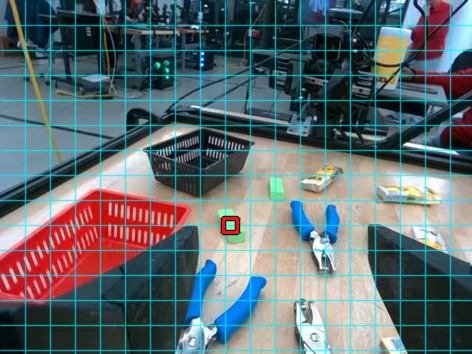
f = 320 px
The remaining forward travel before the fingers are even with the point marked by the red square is 255 millimetres.
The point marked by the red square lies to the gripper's left.
